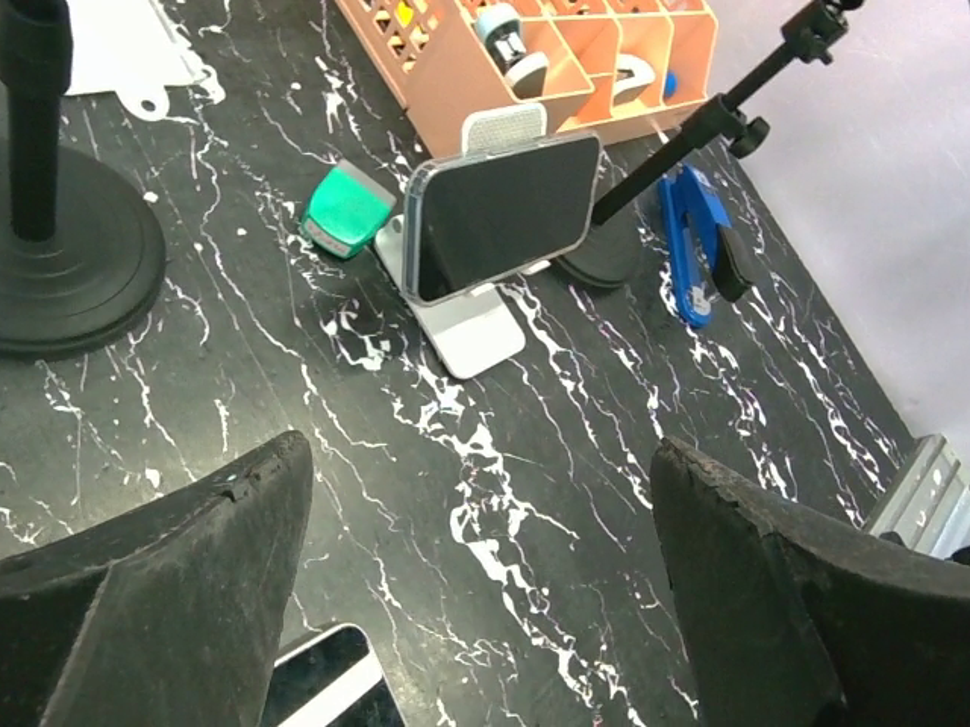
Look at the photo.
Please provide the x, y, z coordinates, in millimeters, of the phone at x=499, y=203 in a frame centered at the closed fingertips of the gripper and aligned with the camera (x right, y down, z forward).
7, -106, 199
